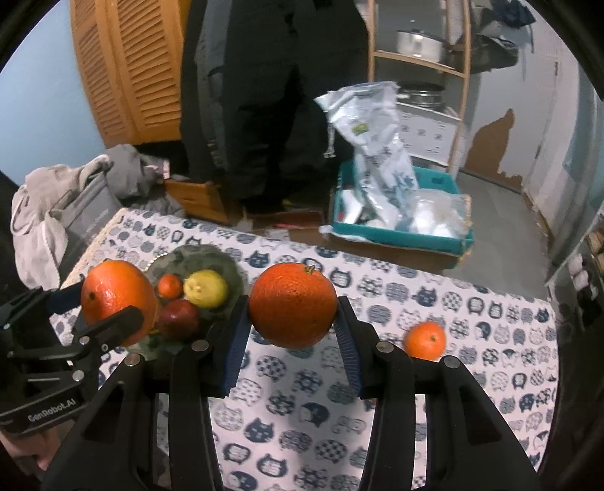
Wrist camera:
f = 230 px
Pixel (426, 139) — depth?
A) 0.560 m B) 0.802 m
A)
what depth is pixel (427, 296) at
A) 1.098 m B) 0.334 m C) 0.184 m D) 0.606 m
B)
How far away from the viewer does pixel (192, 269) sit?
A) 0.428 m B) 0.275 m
A)
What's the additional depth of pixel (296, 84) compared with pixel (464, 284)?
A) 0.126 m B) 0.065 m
A)
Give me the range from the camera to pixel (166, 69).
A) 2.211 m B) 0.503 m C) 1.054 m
B)
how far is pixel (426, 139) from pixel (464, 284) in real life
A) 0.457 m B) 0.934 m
A)
